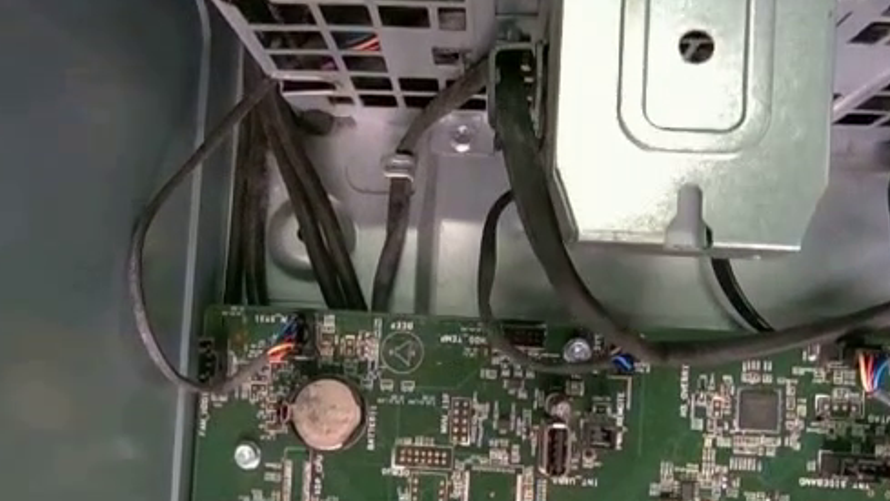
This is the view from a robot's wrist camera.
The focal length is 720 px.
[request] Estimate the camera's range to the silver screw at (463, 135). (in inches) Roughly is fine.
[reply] 9 in.
